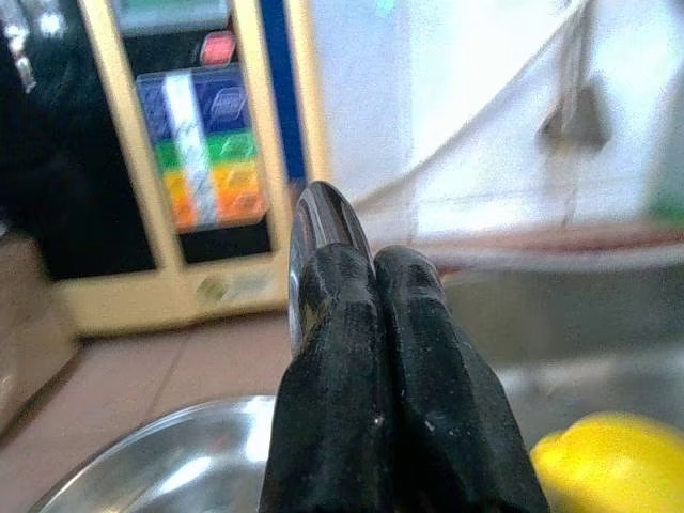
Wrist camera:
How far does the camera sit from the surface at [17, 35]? 0.244 m from the camera.
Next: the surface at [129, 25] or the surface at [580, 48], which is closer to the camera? Pretty sure it's the surface at [129, 25].
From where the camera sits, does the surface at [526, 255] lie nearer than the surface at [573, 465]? no
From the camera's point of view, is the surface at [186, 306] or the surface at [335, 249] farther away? That's the surface at [186, 306].
